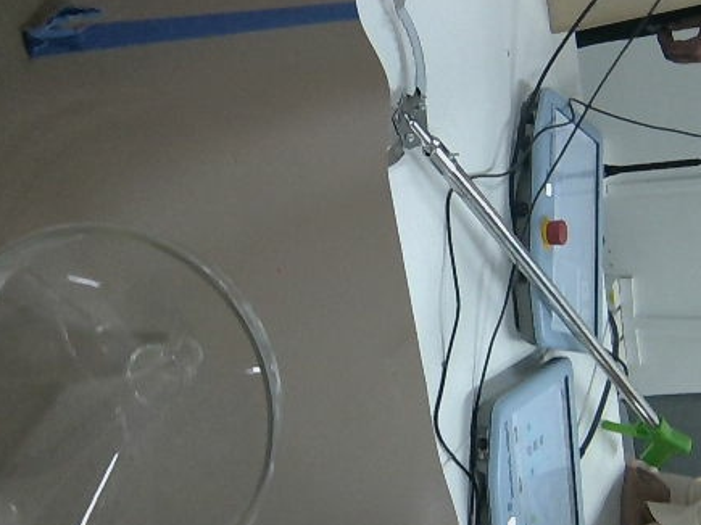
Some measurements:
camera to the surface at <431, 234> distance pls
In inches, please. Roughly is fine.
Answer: ~28 in
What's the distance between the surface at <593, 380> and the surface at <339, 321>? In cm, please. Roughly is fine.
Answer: ~75 cm
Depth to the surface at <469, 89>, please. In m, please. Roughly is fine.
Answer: ~0.78 m
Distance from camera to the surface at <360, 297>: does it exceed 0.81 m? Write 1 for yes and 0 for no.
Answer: 0
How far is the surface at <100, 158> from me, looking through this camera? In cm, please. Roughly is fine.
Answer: ~29 cm
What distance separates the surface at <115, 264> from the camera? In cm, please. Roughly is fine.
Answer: ~29 cm
